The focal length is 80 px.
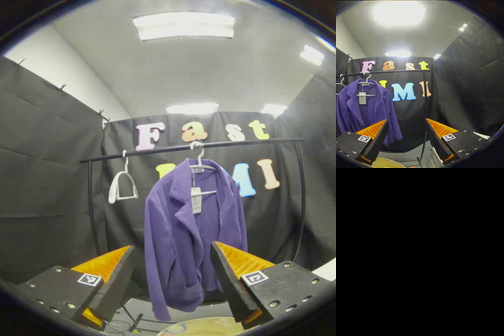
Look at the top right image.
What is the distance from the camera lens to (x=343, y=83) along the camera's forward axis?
783mm

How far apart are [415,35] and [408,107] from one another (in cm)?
248.1

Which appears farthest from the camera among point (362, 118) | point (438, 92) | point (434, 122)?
point (438, 92)

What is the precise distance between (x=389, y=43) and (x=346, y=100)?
2.785m

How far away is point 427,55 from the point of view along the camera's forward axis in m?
3.402

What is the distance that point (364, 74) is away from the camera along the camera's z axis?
400mm

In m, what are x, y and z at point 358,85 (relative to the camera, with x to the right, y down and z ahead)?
(-0.383, 0.007, 0.357)

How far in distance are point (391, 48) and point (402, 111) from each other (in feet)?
9.090

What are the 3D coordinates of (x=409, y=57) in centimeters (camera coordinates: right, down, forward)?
(-20.1, -60.2, 141.5)

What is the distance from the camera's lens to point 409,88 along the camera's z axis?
1100 mm

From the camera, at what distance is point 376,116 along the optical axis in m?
0.389

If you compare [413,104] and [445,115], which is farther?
[413,104]

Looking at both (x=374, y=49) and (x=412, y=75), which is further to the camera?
(x=374, y=49)

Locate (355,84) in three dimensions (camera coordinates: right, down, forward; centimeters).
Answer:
(-36.9, 0.1, 31.6)

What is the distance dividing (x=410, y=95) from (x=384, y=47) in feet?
8.455

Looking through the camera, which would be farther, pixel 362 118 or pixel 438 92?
pixel 438 92

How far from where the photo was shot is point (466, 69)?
0.662 meters

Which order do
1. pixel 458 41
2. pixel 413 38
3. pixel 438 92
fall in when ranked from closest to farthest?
pixel 458 41 → pixel 438 92 → pixel 413 38

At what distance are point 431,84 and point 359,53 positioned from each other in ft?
9.738

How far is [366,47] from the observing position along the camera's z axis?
6.702ft

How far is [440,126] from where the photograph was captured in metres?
0.107

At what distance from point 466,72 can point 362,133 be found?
863mm

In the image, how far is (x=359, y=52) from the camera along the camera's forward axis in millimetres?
1960
